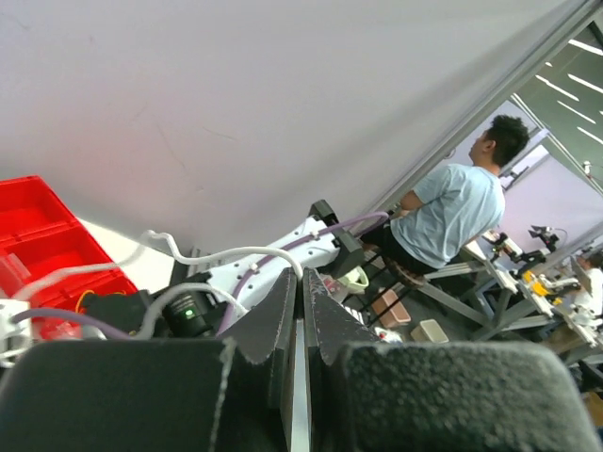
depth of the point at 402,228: 206.5 cm
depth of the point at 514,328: 363.2 cm
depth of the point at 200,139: 74.6 cm
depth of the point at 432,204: 190.0 cm
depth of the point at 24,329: 33.3 cm
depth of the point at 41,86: 65.2 cm
